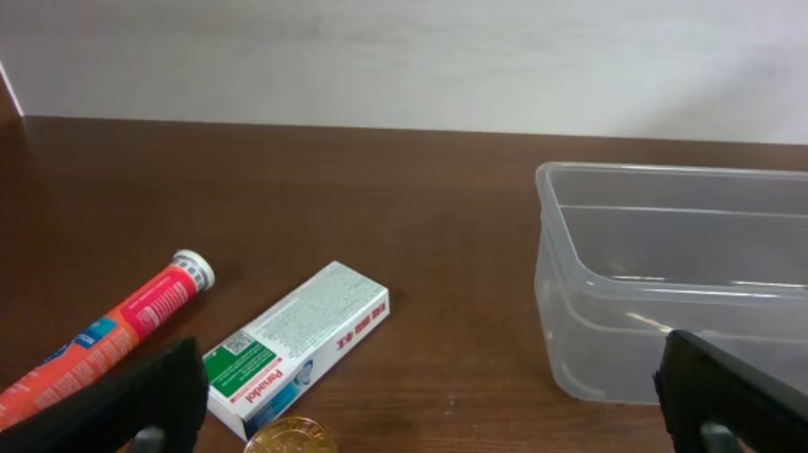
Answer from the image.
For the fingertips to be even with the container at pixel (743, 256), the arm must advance 23.6 cm.
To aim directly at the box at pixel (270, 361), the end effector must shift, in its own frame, down.
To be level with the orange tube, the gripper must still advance 13.6 cm.
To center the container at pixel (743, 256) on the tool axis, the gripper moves 24.0 cm right and 13.3 cm down.
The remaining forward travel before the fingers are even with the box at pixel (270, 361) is 12.7 cm.
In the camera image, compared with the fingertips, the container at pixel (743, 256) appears higher.
